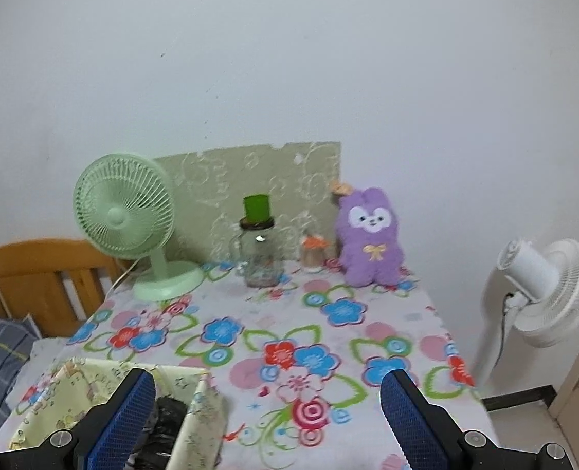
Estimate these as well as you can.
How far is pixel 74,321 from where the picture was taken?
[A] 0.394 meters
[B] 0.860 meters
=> B
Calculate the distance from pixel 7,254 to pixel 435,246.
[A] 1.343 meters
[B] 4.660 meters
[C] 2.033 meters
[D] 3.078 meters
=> A
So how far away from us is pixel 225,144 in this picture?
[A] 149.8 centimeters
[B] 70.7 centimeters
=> B
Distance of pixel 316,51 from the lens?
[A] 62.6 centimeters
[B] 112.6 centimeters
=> A
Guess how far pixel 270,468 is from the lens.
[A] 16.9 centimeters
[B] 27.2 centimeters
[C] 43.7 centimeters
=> B
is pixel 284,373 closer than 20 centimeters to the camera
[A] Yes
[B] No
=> B
